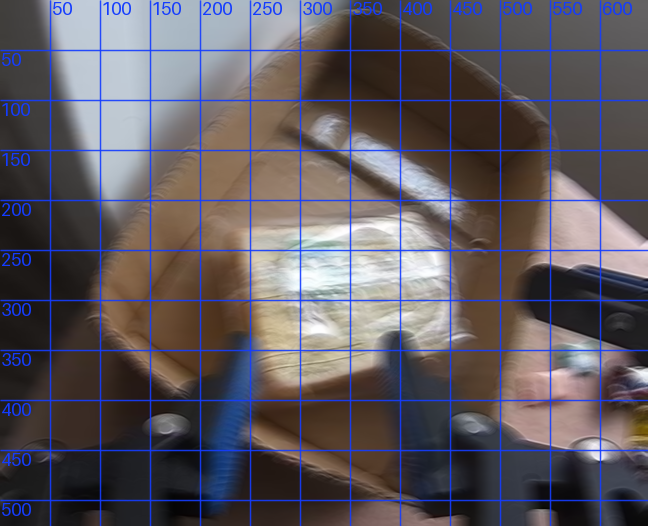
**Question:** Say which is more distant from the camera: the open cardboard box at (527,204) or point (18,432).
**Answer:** the open cardboard box at (527,204)

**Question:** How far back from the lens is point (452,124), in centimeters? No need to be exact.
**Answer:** 30 cm

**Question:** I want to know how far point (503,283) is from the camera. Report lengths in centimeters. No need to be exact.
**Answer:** 22 cm

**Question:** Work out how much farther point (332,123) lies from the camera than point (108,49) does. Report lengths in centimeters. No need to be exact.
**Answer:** 16 cm

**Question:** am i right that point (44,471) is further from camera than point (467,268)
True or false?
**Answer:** false

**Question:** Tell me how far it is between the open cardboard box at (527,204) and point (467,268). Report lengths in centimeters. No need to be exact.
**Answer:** 6 cm

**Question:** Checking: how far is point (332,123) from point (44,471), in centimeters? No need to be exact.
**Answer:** 26 cm

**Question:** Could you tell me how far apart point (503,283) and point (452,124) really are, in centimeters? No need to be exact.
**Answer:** 14 cm

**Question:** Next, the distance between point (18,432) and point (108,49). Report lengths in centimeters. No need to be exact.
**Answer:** 19 cm

